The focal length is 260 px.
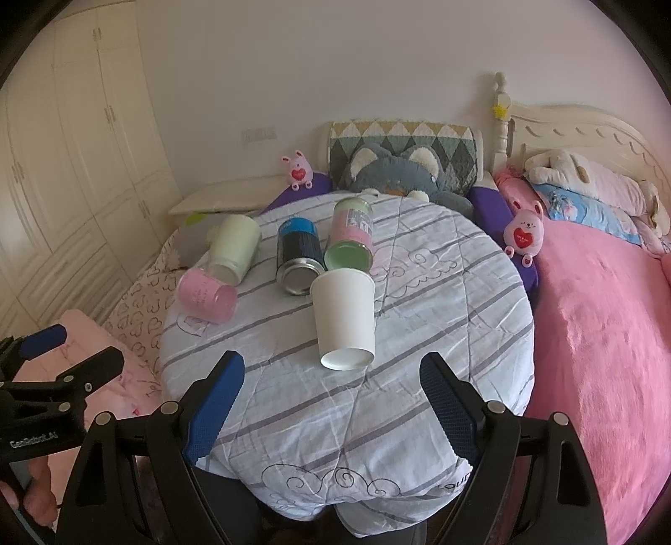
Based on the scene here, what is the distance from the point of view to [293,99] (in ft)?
3.643

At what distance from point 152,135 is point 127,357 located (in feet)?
5.764

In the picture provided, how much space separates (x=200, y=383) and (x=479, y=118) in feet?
4.456

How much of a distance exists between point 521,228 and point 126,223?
7.118 feet

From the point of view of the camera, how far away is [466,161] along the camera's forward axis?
884mm

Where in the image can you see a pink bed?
(608, 315)

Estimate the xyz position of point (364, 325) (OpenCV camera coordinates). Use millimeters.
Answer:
(33, 36, 246)

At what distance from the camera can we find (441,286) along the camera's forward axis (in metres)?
0.324

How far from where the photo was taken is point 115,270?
136.6cm

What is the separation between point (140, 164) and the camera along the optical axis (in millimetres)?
1377

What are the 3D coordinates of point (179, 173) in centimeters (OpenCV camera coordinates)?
(-123.1, -93.0, 169.5)

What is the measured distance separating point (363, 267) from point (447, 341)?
149 millimetres

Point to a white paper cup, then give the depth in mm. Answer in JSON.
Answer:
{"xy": [345, 319], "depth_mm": 245}

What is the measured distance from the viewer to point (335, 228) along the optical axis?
35.8 cm

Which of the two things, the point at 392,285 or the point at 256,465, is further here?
the point at 392,285

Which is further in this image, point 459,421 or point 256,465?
point 256,465

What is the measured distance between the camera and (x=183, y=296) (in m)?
0.305

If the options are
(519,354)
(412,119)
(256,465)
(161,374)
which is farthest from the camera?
(412,119)

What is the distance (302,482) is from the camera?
18.3cm

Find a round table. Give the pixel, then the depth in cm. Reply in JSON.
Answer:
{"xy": [440, 319], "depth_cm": 28.5}
